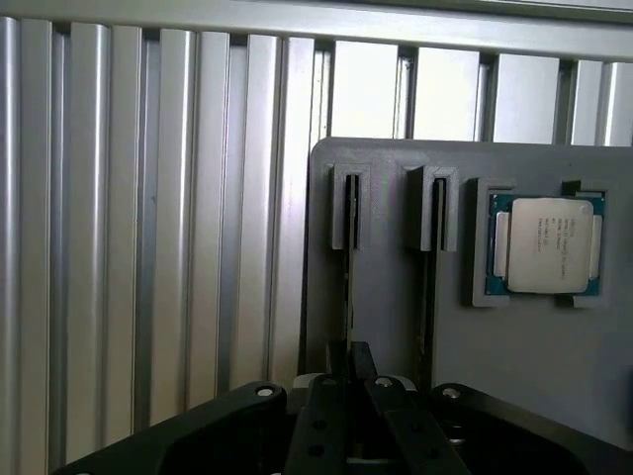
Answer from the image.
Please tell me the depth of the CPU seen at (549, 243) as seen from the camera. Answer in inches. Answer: 6.6 inches
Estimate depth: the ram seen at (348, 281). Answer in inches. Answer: 6.9 inches
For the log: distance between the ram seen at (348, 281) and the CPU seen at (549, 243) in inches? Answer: 3.5 inches
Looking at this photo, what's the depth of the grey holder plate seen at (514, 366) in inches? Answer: 7.3 inches
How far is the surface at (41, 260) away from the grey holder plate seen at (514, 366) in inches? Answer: 9.0 inches
